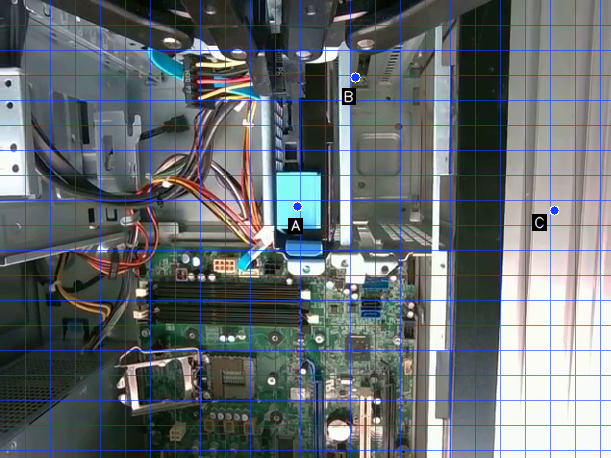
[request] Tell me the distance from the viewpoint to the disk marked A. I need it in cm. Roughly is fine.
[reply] Depth: 17 centimeters.
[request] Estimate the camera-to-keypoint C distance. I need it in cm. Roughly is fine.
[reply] Depth: 31 centimeters.
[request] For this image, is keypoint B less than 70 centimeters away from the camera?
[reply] yes
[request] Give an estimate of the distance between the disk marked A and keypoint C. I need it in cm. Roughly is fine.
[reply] The distance is about 25 centimeters.
